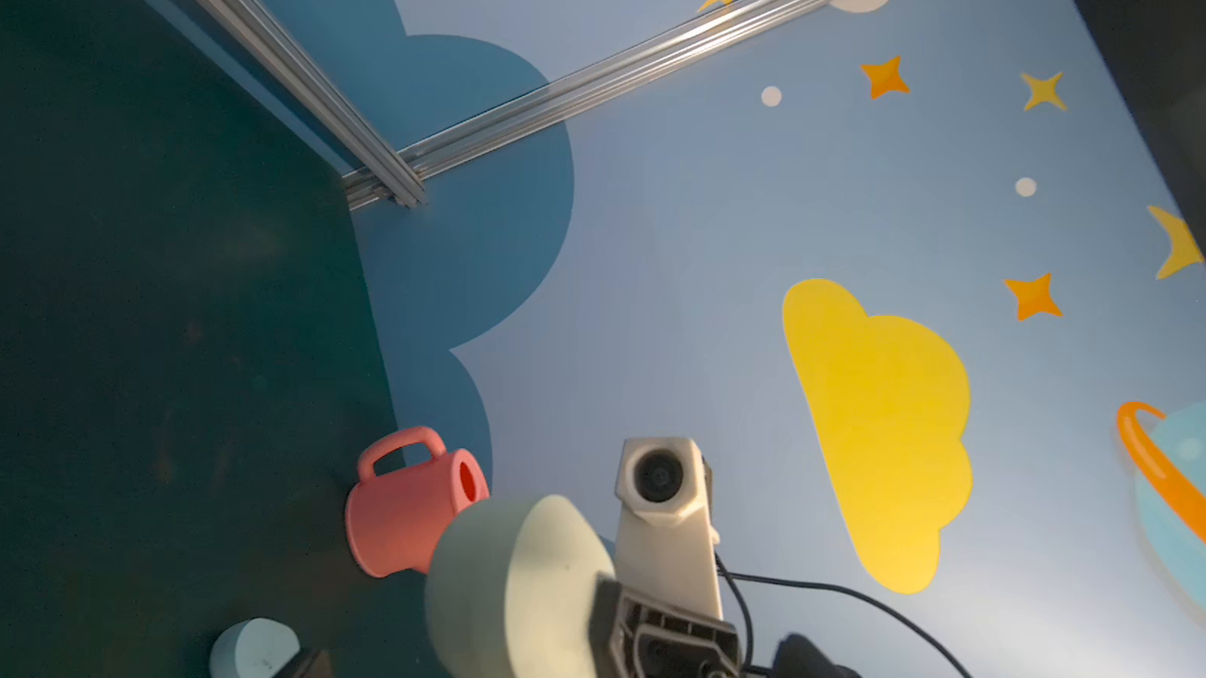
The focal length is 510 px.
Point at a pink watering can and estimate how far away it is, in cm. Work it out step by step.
Position in the image: (406, 499)
Edge pixels: (357, 561), (445, 450)
Apparent span = sqrt((445 - 357)**2 + (561 - 450)**2) = 142 px
Real span ~ 12.4 cm
Depth = focal length * real span / apparent span = 510 * 12.4 / 142 = 44.5 cm
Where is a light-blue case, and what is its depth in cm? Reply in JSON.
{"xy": [251, 654], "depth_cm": 32.2}
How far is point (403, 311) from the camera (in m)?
0.69
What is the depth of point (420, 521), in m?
0.46
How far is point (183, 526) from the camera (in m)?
0.33
